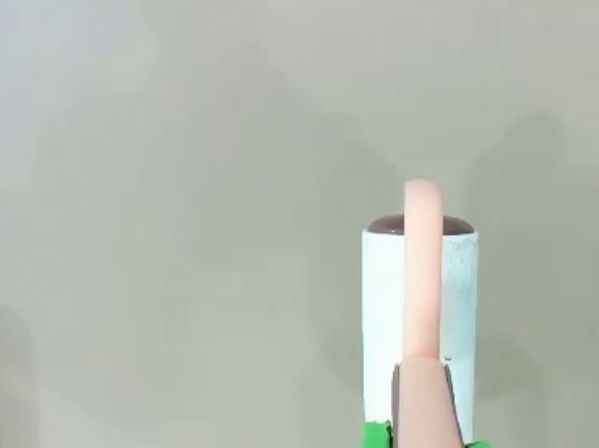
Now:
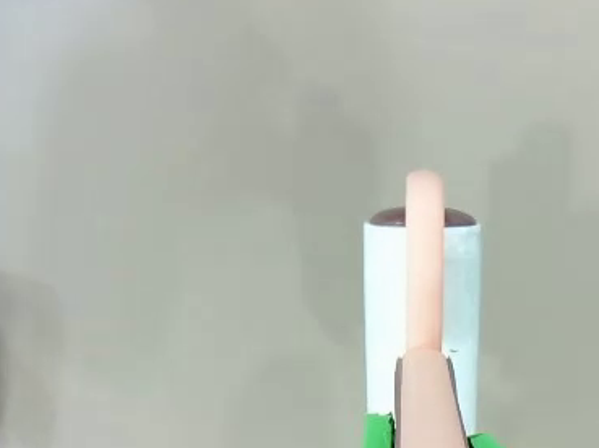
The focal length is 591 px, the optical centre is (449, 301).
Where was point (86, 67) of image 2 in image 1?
[21, 94]
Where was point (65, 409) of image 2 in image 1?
[49, 432]
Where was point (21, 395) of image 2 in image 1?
[9, 425]
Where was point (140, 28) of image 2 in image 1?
[63, 45]
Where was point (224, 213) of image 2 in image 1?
[160, 206]
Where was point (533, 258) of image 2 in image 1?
[478, 193]
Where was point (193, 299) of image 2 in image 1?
[144, 299]
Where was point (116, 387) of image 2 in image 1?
[88, 401]
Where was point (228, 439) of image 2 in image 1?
[198, 437]
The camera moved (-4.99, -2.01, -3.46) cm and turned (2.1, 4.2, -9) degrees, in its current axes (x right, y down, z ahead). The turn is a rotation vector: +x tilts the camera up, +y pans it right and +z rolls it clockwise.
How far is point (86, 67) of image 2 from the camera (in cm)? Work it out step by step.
Same point in image 1: (21, 94)
Lens distortion: too large to triangulate
Estimated depth ≈ 36.7 cm
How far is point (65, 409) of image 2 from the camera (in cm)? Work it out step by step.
Same point in image 1: (49, 432)
Lens distortion: too large to triangulate
Estimated depth ≈ 36.7 cm
